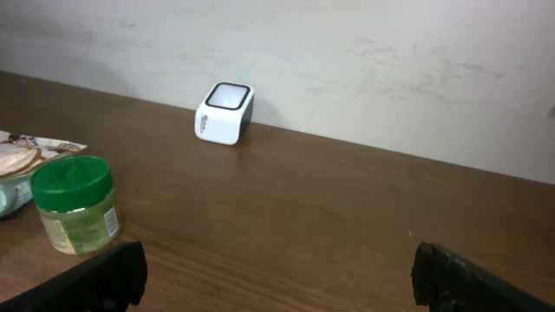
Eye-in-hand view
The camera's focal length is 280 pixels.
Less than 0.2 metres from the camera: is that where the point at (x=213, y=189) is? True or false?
False.

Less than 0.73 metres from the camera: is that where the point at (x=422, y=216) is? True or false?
True.

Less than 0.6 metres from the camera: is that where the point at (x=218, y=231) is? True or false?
True.

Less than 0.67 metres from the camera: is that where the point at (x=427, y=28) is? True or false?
True.

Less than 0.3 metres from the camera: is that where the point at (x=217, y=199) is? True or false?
False.

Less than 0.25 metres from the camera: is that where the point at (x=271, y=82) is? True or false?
False.

